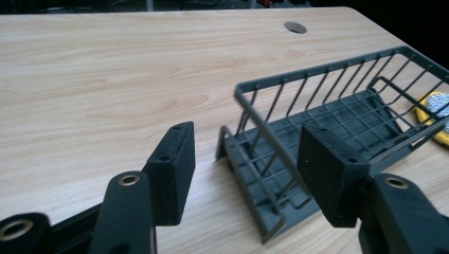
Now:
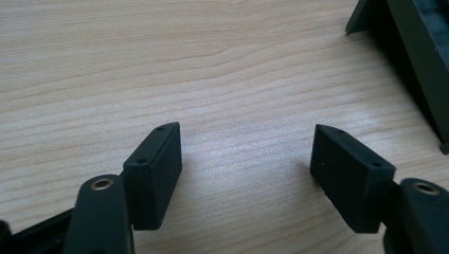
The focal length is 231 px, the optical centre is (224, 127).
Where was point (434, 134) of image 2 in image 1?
[258, 232]
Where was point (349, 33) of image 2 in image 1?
[219, 158]
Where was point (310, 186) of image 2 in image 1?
out of view
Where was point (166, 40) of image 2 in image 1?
[89, 178]
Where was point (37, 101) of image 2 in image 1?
out of view
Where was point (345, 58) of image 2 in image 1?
[214, 180]
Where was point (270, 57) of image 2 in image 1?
hidden
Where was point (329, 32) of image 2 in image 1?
[206, 159]
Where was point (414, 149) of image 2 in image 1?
[247, 244]
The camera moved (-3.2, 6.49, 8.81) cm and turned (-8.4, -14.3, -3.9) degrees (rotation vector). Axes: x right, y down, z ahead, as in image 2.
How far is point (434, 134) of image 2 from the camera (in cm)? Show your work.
In image 1: (258, 232)
Lens distortion: small
Corrected for the turn = (258, 232) rotated by (8.4, 14.3, 3.9) degrees = (310, 203)
Disparity in x = 310 - 434 = -124 px
Pixels from centre = 310 - 224 = 86 px
Depth = (focal length · move right - pixels from centre · move ahead) / disparity = (231 · (-3.2) - 86 · 8.81) / (-124) = (-739.2 - 757.66) / (-124) = -1496.86 / (-124) = 12.1 cm
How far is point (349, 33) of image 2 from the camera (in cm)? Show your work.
In image 1: (219, 158)
Lens distortion: small
Corrected for the turn = (219, 158) rotated by (8.4, 14.3, 3.9) degrees = (276, 126)
Disparity in y = 126 - 33 = 93 px
Pixels from centre = 126 - 127 = -1 px
Depth = (focal length · move down - pixels from centre · move ahead) / disparity = (231 · 6.49 - (-1) · 8.81) / 93 = (1499.19 - (-8.81)) / 93 = 1508 / 93 = 16.2 cm
